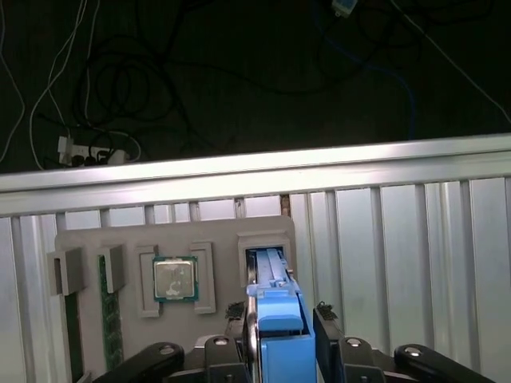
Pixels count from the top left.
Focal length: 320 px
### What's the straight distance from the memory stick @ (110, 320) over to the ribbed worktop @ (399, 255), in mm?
Approximately 248 mm.

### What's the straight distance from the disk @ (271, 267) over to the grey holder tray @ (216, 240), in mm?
Approximately 89 mm.

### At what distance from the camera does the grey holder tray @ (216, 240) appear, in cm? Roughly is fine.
Approximately 27 cm.

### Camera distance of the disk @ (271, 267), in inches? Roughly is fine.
Approximately 7 in.

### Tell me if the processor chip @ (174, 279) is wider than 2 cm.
Yes.

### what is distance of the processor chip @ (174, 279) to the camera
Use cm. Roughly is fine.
Approximately 26 cm.

